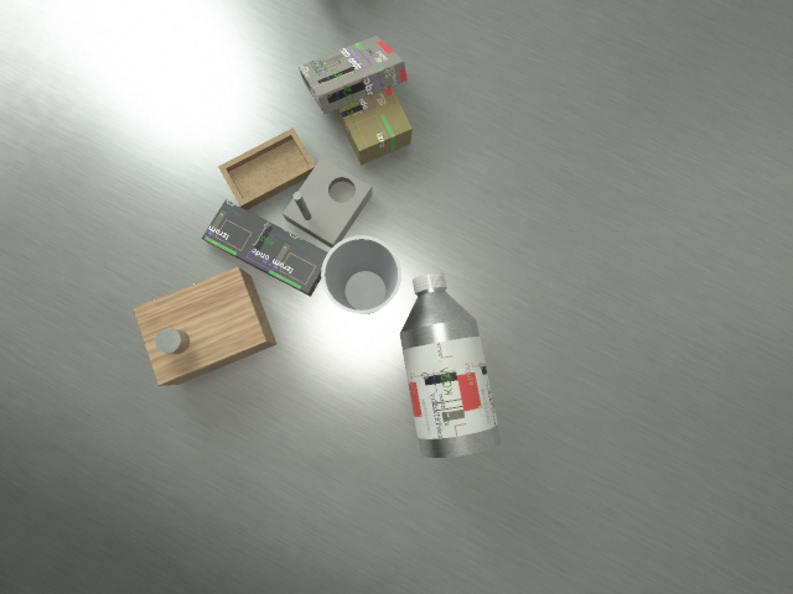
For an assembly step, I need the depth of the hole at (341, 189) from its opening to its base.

roughly 1.0 centimeters

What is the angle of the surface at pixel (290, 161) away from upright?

roughly 90°

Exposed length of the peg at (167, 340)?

roughly 1.8 centimeters

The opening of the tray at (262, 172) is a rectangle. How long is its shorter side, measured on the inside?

roughly 3.6 centimeters

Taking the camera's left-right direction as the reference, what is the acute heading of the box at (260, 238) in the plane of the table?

roughly 28°

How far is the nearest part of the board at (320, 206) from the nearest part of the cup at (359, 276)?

roughly 2.7 centimeters

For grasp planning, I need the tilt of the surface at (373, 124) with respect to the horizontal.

roughly 0°

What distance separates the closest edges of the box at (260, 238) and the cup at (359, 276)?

roughly 2.0 centimeters

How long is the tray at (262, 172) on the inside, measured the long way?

roughly 7.3 centimeters

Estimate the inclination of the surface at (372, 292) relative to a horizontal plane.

roughly 0°

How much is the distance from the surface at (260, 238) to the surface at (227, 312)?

roughly 8.1 centimeters

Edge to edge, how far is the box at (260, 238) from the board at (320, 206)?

roughly 0.8 centimeters

